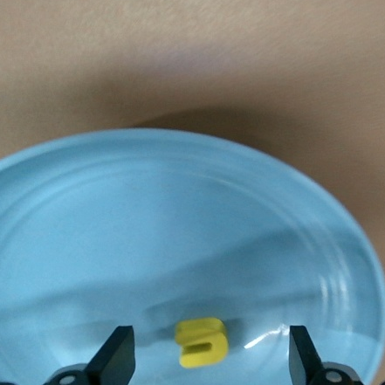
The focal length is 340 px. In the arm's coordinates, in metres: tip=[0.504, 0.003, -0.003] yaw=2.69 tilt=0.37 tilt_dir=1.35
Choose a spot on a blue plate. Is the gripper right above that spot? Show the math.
Blue plate: at (83, 224)
Where the gripper would land: (211, 338)
Gap right in the image ≈ -0.048 m
Gap up in the image ≈ 0.065 m
Image right, in the arm's axes = (cos(yaw), sin(yaw)) = (cos(2.69), sin(2.69)) = (-0.900, 0.436)
Image up, in the arm's axes = (-sin(yaw), cos(yaw)) = (-0.436, -0.900)
Move = gap right * image right + gap up * image up = -0.048 * (-0.900, 0.436) + 0.065 * (-0.436, -0.900) = (0.015, -0.079) m
New position = tip + move = (0.504, 0.003) + (0.015, -0.079) = (0.519, -0.076) m
Length of the move = sqrt(0.015^2 + (-0.079)^2) = 0.080 m
Lined up (within 0.02 m)? 0.080 >= 0.02, so no
